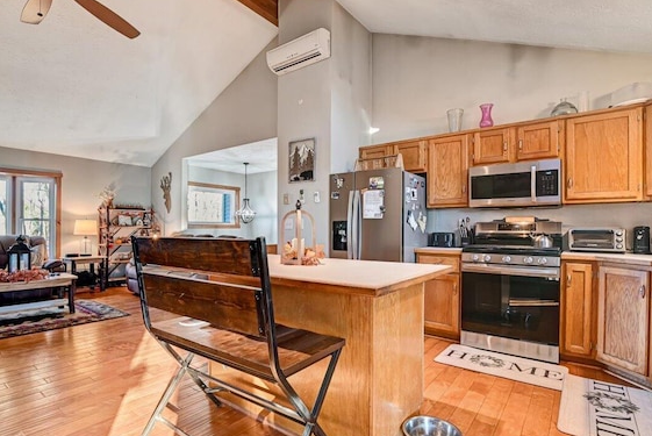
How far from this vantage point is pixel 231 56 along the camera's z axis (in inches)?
209

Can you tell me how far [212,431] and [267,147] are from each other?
4.57m

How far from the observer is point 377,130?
14.9 feet

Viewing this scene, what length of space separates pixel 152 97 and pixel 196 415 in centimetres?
512

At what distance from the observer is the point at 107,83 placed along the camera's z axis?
193 inches

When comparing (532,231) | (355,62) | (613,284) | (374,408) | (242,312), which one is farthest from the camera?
(355,62)

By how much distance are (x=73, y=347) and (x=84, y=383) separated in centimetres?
94

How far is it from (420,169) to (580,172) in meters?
1.37

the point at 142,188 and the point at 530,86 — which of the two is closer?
the point at 530,86

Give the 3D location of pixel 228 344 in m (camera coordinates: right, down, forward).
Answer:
(-0.42, 0.54, 1.47)

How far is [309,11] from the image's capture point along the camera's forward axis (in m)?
4.11

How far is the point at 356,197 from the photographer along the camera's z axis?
12.0ft

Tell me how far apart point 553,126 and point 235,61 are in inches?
171

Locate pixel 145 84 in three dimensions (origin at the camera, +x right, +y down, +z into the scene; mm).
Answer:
(-2695, -1992, 5221)

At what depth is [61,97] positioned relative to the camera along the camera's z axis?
4.87 m

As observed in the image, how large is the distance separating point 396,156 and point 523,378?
7.48ft

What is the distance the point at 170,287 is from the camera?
1.44 m

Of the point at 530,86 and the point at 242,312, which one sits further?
the point at 530,86

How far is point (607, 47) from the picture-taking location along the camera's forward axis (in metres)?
3.03

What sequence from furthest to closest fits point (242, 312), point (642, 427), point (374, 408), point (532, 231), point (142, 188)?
point (142, 188), point (532, 231), point (642, 427), point (374, 408), point (242, 312)

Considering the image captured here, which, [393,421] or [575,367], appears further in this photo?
[575,367]

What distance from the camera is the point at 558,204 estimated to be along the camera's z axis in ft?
10.0

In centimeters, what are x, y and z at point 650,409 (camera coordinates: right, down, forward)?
(190, 113, 211)
